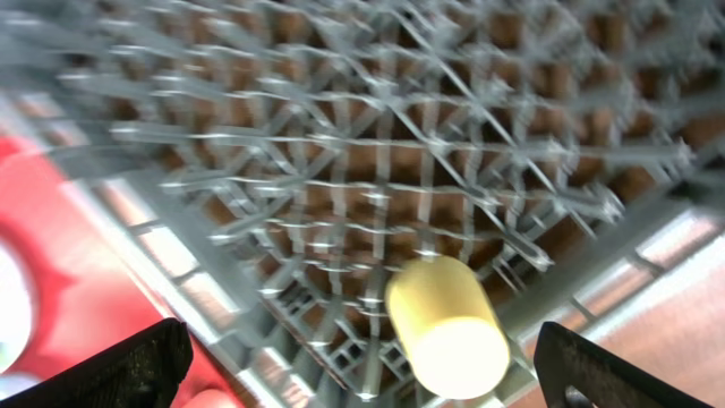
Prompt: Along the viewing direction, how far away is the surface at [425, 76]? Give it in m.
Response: 0.309

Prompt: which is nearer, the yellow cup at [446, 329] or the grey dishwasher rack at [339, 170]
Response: yellow cup

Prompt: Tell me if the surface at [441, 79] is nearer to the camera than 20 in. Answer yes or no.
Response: Yes

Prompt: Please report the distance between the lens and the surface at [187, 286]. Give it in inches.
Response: 11.1

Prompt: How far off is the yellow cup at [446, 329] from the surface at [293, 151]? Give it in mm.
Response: 201

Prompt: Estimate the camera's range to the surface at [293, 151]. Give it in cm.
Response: 33.5

